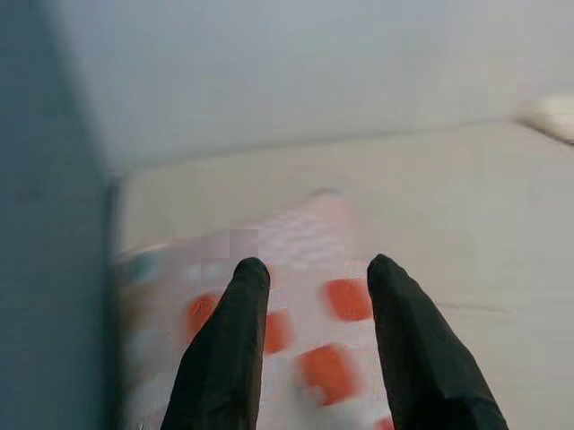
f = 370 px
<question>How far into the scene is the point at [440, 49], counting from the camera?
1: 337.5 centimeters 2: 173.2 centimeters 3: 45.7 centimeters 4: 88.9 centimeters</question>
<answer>4</answer>
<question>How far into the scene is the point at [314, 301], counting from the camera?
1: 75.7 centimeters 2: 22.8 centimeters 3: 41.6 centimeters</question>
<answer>3</answer>
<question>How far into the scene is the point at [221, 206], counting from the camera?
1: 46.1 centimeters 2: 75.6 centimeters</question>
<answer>2</answer>
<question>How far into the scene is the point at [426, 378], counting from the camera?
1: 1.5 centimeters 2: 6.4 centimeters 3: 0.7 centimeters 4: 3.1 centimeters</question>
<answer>2</answer>
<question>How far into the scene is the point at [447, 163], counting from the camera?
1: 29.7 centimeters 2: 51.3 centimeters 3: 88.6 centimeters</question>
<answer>3</answer>
